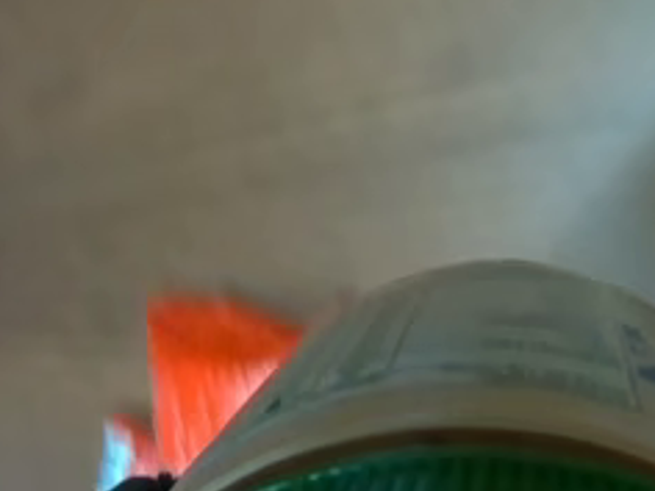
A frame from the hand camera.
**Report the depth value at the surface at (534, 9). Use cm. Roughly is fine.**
The depth is 32 cm.

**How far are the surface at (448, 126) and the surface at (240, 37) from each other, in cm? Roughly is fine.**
Around 10 cm.

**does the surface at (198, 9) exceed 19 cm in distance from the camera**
Yes

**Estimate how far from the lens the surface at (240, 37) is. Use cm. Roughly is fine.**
The surface at (240, 37) sits about 38 cm away.

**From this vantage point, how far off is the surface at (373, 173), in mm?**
Depth: 359 mm.

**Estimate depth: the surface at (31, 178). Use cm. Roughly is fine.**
Maybe 43 cm.

